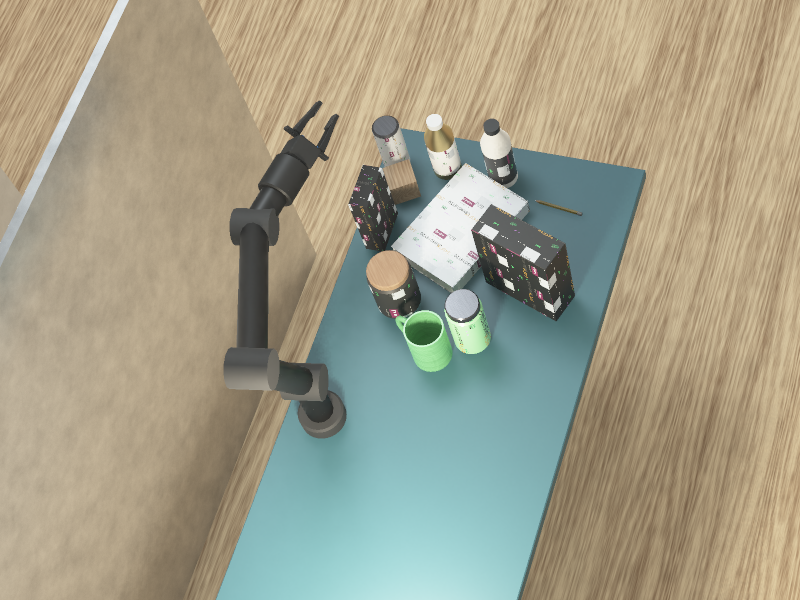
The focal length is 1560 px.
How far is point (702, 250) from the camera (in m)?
3.64
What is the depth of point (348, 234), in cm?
384.2
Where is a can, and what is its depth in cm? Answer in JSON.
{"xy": [390, 140], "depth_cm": 298.5}
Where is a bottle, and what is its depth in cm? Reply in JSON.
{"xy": [498, 154], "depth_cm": 292.4}
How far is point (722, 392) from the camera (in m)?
3.46
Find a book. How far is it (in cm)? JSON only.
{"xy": [450, 225], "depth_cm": 297.1}
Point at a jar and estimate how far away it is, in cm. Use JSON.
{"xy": [467, 321], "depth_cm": 276.1}
